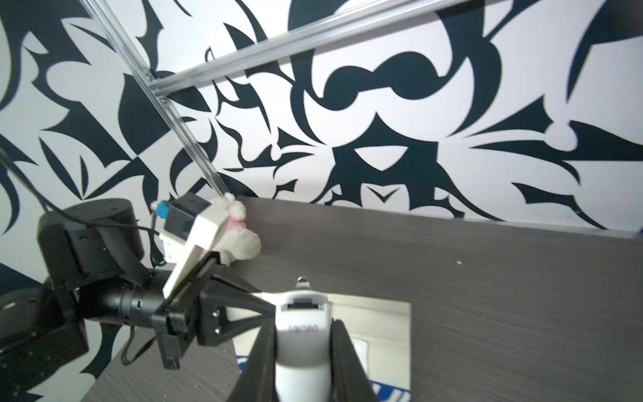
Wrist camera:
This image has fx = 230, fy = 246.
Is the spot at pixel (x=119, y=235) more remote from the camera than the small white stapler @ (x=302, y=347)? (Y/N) Y
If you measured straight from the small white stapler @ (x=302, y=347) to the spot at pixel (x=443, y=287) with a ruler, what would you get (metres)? 0.447
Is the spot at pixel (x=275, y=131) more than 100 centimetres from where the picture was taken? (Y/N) N
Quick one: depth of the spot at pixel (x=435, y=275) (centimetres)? 45.1
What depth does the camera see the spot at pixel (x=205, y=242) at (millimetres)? 196
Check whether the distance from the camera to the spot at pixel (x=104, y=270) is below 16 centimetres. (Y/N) N
